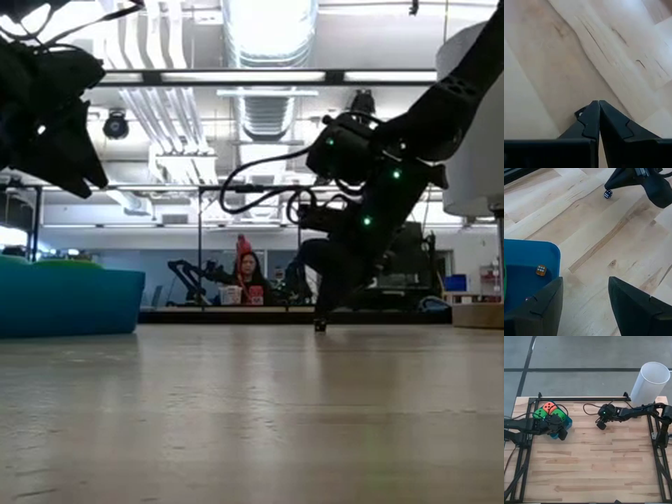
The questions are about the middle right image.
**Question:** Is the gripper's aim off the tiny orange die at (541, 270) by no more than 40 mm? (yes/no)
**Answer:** no

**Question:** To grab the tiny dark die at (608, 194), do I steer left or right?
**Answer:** right

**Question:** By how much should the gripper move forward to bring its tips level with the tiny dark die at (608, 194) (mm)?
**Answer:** about 281 mm

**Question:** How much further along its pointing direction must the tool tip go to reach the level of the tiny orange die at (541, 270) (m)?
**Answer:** about 0.13 m

